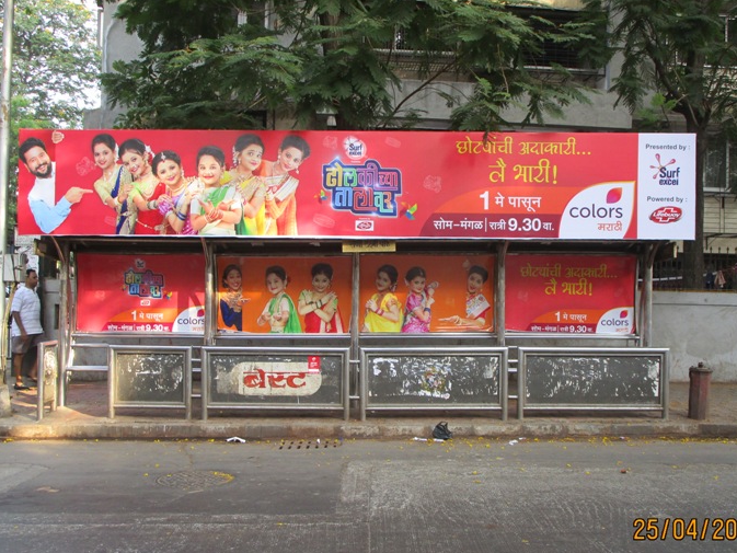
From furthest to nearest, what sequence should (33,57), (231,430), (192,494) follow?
(33,57)
(231,430)
(192,494)

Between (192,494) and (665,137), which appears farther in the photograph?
(665,137)

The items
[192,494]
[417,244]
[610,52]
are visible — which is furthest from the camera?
[610,52]

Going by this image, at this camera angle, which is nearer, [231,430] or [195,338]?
[231,430]

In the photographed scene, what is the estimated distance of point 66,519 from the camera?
537 centimetres

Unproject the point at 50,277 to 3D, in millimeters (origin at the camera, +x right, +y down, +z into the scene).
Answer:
(-6341, 26, 13705)

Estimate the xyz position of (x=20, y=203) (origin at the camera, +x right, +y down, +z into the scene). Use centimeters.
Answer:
(-475, -100, 940)

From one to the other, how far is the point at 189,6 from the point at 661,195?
291 inches

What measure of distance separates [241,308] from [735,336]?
9029mm

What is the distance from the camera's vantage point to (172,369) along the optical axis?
29.3 feet

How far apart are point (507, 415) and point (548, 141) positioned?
394 centimetres

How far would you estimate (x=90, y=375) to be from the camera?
41.0 ft

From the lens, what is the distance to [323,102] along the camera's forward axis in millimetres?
10331

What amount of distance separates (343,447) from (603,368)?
3.61 m

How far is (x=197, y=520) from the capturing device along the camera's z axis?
5320 millimetres

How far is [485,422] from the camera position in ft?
29.3

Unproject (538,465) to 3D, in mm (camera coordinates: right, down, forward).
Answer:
(1791, 2000, 7088)

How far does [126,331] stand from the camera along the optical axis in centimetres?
1071

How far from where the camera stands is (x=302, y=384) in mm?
8894

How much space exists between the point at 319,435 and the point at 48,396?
3782mm

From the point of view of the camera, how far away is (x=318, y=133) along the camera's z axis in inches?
382

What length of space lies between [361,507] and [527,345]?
6.41 metres
